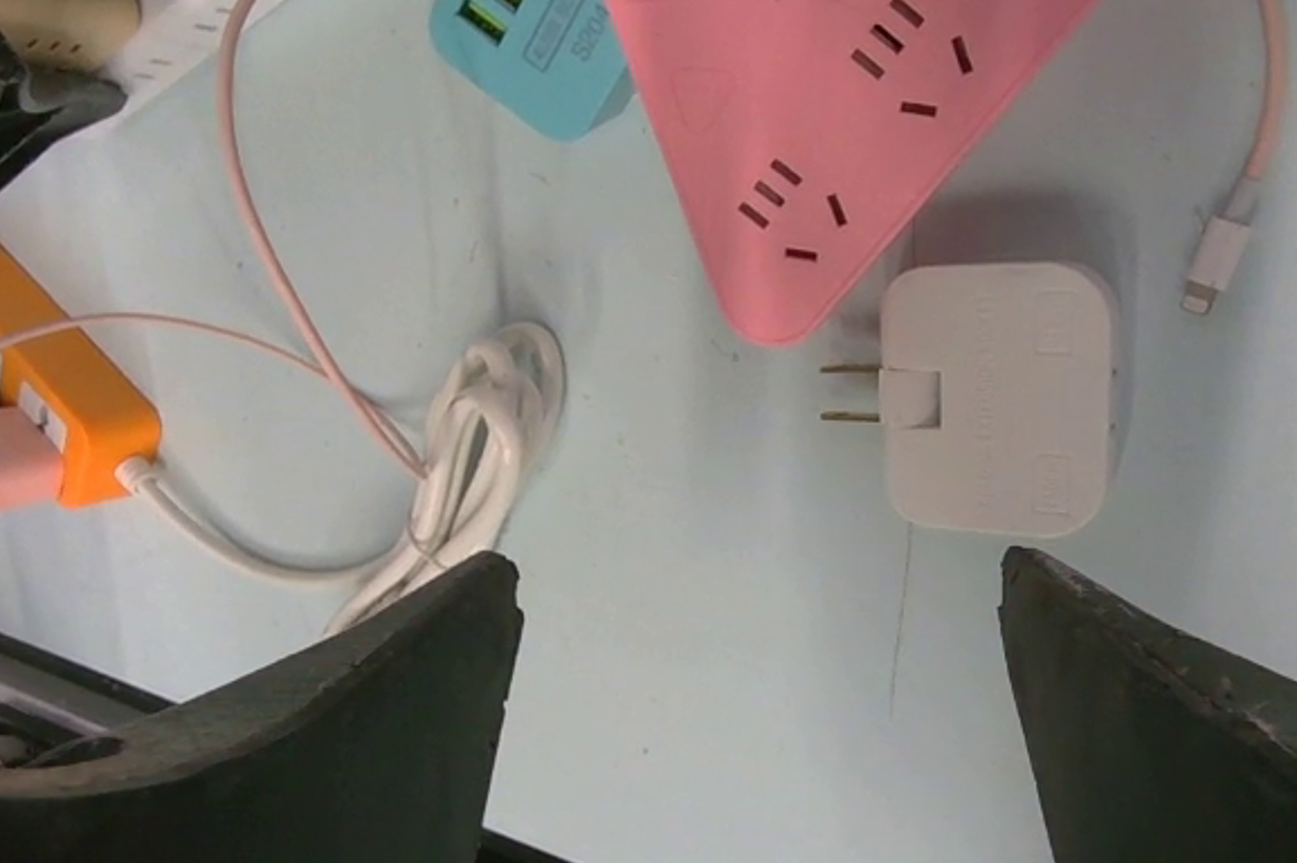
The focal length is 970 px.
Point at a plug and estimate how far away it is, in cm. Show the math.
Position in the image: (994, 414)
Opposite edges: (967, 530), (972, 265)
Size in the image = √((972 − 967)² + (530 − 265)²) = 265 px
True size ≈ 6.4 cm
Distance from the camera = focal length × true size / size in the image = 970 × 6.4 / 265 = 23.4 cm
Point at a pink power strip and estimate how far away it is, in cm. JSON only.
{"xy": [835, 39], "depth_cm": 19.8}
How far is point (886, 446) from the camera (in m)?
0.245
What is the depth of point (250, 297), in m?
0.372
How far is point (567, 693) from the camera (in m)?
0.335
